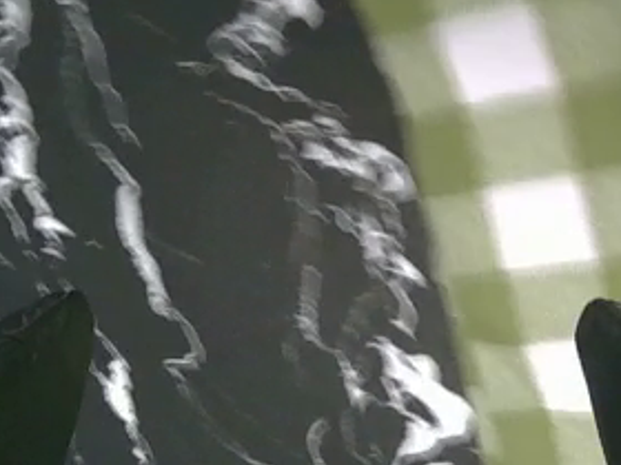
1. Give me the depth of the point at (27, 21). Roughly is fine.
roughly 29 centimeters
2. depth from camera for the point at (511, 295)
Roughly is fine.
roughly 24 centimeters
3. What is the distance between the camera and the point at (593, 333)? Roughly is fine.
roughly 15 centimeters
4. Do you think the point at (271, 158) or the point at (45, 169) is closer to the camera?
the point at (271, 158)
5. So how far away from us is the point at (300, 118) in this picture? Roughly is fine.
roughly 26 centimeters
